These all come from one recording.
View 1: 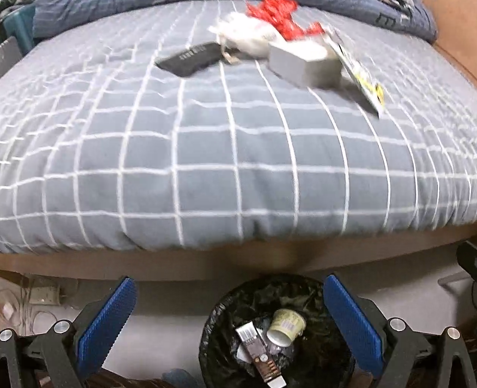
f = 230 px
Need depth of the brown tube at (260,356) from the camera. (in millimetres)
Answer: Roughly 438 millimeters.
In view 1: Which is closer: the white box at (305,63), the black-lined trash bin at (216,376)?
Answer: The white box.
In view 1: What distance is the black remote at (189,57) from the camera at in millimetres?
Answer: Roughly 289 millimeters.
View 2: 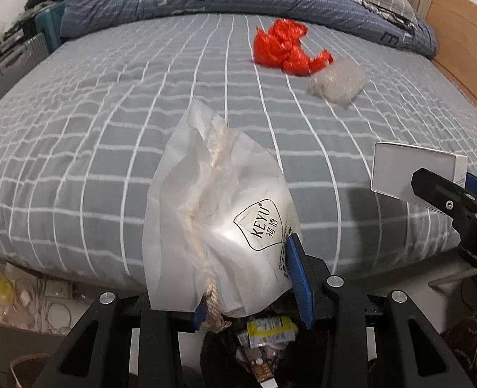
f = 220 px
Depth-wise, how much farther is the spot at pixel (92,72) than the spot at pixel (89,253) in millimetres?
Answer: Roughly 157 millimeters.
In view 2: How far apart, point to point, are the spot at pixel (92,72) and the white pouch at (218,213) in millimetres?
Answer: Roughly 461 millimeters.
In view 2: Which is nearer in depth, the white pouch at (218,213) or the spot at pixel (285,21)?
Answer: The white pouch at (218,213).
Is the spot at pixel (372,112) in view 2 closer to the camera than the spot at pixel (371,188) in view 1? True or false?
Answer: False.
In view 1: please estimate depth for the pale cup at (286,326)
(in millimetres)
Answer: Roughly 459 millimeters.
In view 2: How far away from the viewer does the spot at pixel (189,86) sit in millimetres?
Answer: Roughly 285 millimeters.
